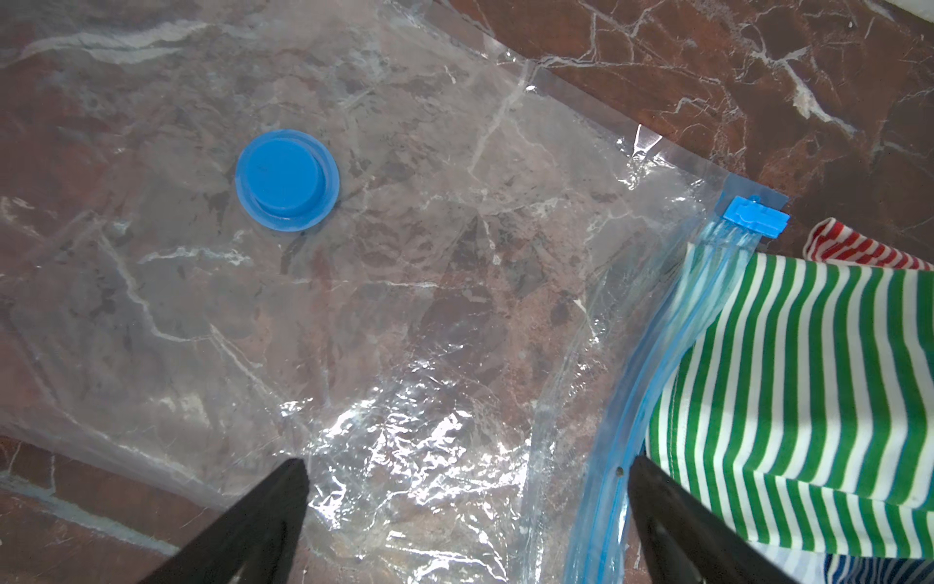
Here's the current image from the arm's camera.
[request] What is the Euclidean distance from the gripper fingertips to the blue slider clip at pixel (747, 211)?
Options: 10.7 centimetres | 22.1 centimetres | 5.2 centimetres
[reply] 22.1 centimetres
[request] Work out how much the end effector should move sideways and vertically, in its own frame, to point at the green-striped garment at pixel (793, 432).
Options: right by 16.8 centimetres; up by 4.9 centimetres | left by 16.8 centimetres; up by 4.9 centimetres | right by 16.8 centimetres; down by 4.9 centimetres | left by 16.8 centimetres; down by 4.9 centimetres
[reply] right by 16.8 centimetres; down by 4.9 centimetres
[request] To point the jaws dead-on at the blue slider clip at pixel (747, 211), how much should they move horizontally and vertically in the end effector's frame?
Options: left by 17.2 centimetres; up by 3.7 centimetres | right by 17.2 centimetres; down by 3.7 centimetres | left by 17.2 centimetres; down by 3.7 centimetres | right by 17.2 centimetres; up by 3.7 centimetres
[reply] right by 17.2 centimetres; up by 3.7 centimetres
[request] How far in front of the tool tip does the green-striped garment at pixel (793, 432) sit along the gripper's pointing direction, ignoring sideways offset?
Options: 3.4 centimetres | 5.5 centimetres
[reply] 5.5 centimetres
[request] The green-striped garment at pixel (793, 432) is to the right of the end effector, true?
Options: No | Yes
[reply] Yes
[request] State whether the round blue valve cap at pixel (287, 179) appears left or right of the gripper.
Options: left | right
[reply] left
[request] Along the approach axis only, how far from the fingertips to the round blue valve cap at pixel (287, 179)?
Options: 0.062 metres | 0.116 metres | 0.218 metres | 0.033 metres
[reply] 0.116 metres
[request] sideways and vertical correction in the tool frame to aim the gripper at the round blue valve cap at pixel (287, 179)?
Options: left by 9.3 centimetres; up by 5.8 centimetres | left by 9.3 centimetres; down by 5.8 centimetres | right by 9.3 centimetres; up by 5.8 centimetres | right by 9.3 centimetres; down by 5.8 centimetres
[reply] left by 9.3 centimetres; up by 5.8 centimetres
